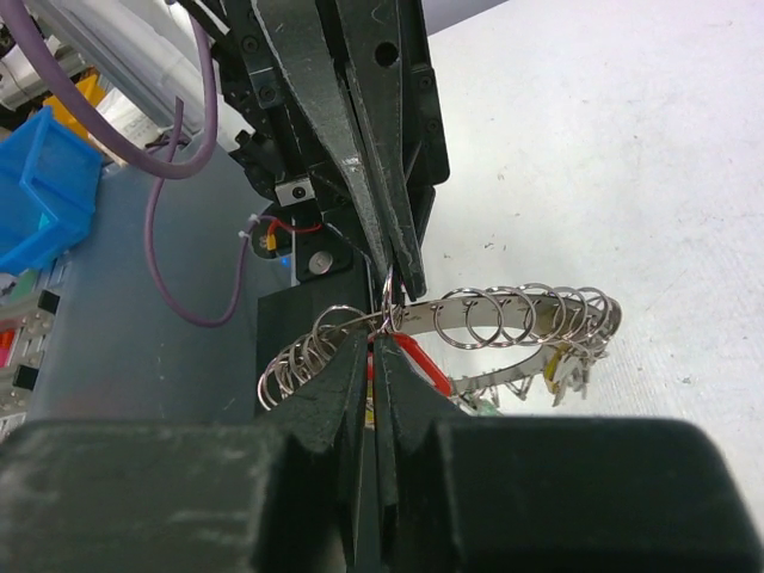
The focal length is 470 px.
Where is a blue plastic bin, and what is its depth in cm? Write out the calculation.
Pixel: (49, 167)
Edge pixels: (50, 109), (50, 262)
Size in pixels = 262 - 109 = 153 px
Physical size ≈ 24.8 cm
Distance from the camera = focal length * physical size / size in pixels = 470 * 24.8 / 153 = 76.2 cm
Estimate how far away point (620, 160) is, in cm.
44.6
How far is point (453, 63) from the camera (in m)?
0.60
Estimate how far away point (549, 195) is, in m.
0.46
